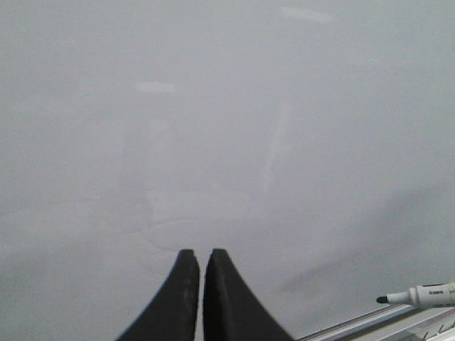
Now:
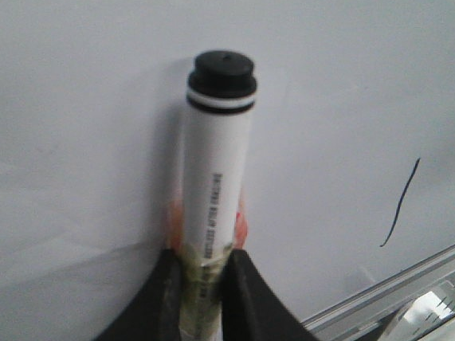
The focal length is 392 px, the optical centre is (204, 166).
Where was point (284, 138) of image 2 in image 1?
[241, 203]
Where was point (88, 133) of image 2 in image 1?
[165, 185]
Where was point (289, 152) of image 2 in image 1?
[243, 212]
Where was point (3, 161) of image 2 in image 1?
[133, 192]
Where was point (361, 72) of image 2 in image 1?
[275, 177]
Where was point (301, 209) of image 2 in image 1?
[249, 249]
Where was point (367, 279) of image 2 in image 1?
[295, 328]
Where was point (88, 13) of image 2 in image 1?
[177, 143]
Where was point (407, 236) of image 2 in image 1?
[318, 293]
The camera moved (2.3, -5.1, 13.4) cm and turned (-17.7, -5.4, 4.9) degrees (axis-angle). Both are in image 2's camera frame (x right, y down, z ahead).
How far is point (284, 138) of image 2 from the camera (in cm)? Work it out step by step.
Same point in image 1: (241, 203)
Lens distortion: small
With the camera's turn undone = (241, 203) rotated by (17.7, 5.4, -4.9) degrees = (278, 75)
Parallax in y = 75 - 138 = -63 px
Pixels from centre = 75 - 166 = -91 px
Depth = (focal length * move down - pixels from centre * move ahead) / parallax = (392 * (-5.1) - (-91) * 13.4) / (-63) = (-1999.2 - (-1219.4)) / (-63) = -779.8 / (-63) = 12.4 cm
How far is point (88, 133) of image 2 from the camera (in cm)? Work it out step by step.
Same point in image 1: (165, 185)
Lens distortion: small
With the camera's turn undone = (165, 185) rotated by (17.7, 5.4, -4.9) degrees = (198, 64)
Parallax in x = 198 - 88 = 110 px
Pixels from centre = 198 - 204 = -6 px
Depth = (focal length * move right - pixels from centre * move ahead) / parallax = (392 * 2.3 - (-6) * 13.4) / 110 = (901.6 - (-80.4)) / 110 = 982 / 110 = 8.9 cm
